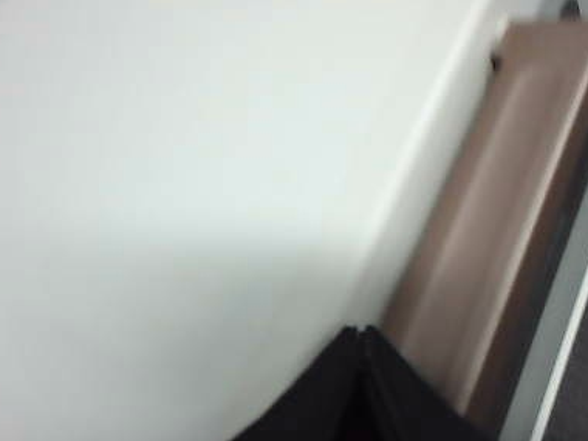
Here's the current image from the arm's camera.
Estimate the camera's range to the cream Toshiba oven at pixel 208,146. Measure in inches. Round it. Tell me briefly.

Somewhere near 7 inches.

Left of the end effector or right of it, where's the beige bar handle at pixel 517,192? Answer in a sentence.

I'd say right.

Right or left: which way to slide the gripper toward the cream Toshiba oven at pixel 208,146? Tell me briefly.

Easy: left.

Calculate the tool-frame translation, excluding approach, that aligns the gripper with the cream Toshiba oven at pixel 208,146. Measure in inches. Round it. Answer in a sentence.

Shift 1 inch left and 1 inch up.

